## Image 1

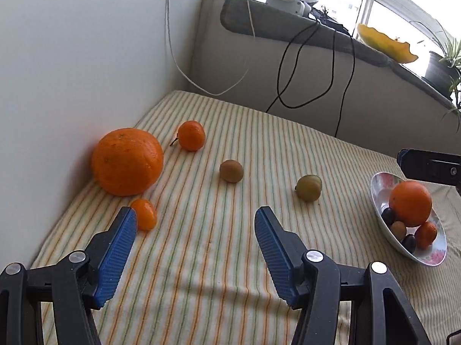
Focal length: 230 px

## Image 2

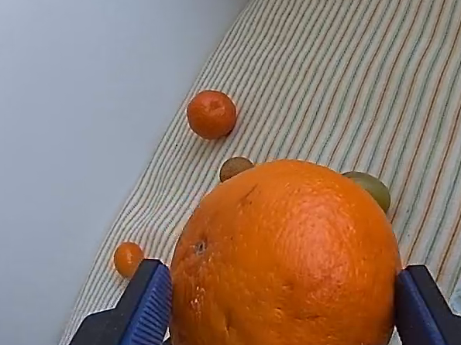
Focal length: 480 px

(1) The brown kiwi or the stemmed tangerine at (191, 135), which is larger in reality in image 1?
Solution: the stemmed tangerine
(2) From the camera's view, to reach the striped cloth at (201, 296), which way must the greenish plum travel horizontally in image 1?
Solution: left
